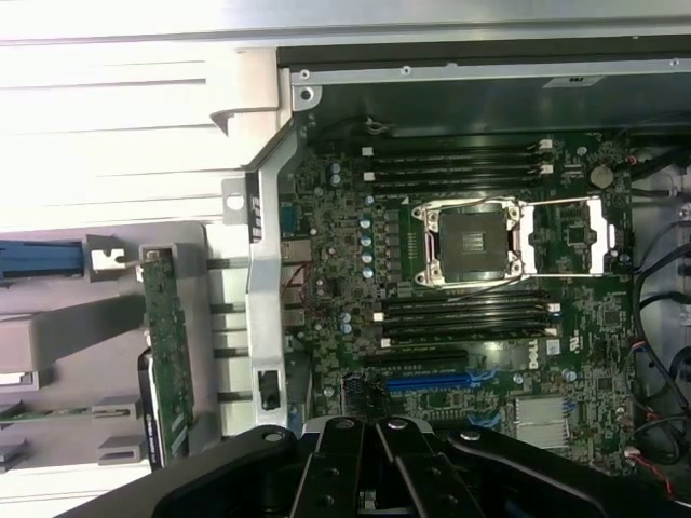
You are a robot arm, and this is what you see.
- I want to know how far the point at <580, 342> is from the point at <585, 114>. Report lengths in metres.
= 0.19
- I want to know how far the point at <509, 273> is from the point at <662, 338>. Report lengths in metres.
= 0.17
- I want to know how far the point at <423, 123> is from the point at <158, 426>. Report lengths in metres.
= 0.30
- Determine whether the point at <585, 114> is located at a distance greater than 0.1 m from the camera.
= Yep.
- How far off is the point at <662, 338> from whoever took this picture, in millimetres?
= 386
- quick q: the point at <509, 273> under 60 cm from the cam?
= Yep.
